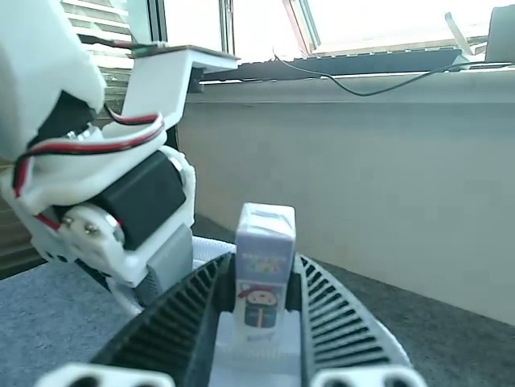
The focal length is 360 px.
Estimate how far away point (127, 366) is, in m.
0.076
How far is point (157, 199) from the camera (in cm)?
14.2
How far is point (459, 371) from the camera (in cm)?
33.7
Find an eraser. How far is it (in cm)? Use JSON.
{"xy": [265, 234], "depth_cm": 11.0}
